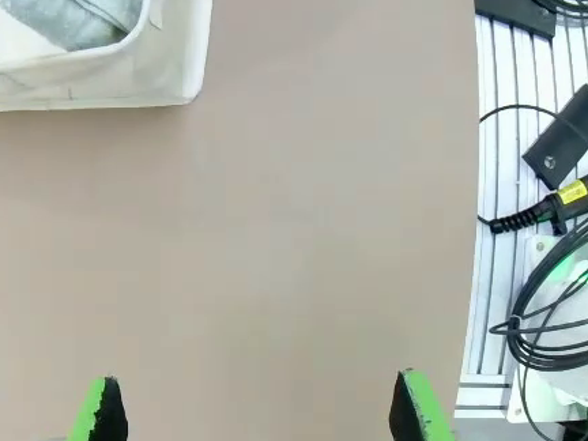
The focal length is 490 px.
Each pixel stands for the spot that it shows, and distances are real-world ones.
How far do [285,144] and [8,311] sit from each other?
13.17 inches

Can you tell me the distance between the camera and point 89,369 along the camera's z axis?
1.468ft

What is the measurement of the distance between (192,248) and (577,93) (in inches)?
20.87

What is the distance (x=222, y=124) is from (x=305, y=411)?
28.0 centimetres

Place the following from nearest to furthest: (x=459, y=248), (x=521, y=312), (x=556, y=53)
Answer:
(x=459, y=248)
(x=521, y=312)
(x=556, y=53)

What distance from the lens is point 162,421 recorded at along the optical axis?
1.452ft

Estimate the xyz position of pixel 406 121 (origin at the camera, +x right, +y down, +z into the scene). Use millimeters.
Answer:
(105, -92, 445)

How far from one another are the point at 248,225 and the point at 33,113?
0.259 meters

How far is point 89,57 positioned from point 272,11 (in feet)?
0.666

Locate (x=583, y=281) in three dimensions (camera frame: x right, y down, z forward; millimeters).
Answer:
(346, 65, 514)

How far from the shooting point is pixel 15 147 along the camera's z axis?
45.9cm

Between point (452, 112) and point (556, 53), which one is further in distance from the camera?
point (556, 53)

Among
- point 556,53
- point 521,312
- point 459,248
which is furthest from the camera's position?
point 556,53

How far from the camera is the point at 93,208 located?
1.485ft

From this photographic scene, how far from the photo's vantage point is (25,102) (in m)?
0.443

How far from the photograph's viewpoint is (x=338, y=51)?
0.449 metres

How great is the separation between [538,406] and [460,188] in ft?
1.063

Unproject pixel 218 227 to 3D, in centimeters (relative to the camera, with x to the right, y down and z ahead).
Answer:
(-6.9, 0.7, 44.8)

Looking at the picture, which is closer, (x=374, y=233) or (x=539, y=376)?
(x=374, y=233)

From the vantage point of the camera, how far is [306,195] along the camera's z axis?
1.462 feet

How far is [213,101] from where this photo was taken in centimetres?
45.2

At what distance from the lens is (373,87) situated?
1.467ft

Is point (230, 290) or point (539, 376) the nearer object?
point (230, 290)
